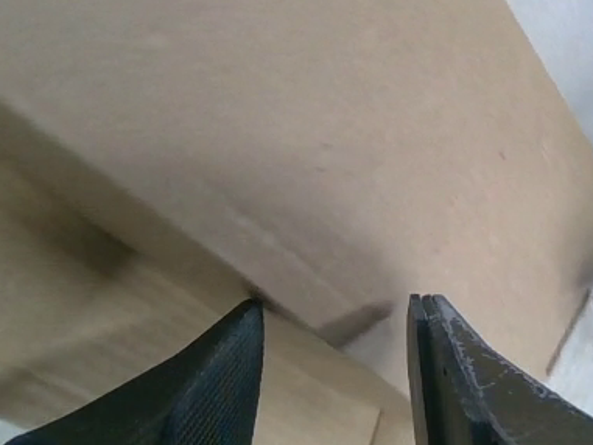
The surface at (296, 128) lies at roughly 13.3 cm from the camera.
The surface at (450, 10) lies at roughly 14.9 cm from the camera.
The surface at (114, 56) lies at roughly 11.3 cm from the camera.
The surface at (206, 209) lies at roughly 12.6 cm from the camera.
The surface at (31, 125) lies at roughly 10.9 cm from the camera.
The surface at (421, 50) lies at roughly 14.6 cm from the camera.
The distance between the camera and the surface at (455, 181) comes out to 15.9 cm.
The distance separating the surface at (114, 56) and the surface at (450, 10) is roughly 7.7 cm.
